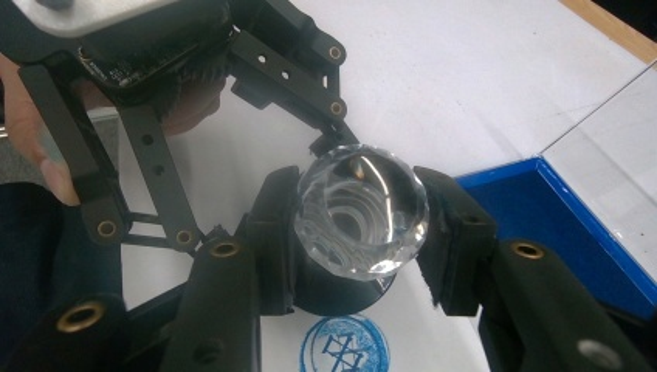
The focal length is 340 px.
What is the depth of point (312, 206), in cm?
8.2
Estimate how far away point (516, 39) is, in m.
0.352
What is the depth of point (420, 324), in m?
0.179
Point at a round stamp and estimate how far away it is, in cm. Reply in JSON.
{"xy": [343, 346], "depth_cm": 16.9}
